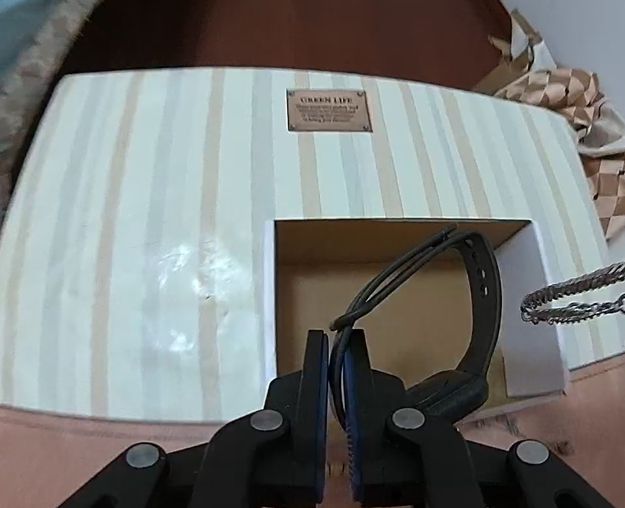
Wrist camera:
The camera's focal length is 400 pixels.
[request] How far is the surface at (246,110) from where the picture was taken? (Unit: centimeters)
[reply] 33.6 centimeters
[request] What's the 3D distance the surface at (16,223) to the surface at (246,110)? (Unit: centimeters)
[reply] 23.1 centimeters
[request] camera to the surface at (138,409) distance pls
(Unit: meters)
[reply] 0.241 meters
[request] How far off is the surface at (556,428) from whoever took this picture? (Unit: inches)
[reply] 10.2 inches
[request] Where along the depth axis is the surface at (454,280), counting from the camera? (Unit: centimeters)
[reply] 29.4 centimeters
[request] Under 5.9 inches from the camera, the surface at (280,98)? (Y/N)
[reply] N
